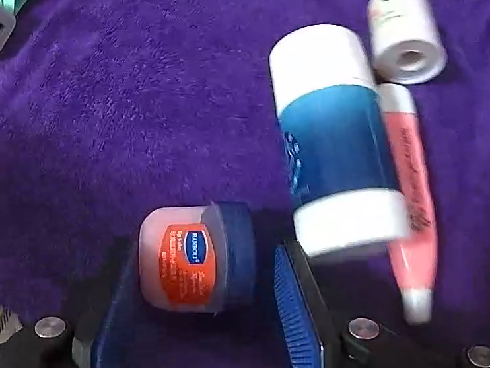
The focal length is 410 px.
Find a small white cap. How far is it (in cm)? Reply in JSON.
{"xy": [314, 56], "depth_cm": 12.7}
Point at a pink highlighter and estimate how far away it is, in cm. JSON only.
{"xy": [413, 256], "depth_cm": 11.6}
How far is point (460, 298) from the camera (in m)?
0.109
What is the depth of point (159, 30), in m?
0.184
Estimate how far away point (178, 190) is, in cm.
15.0
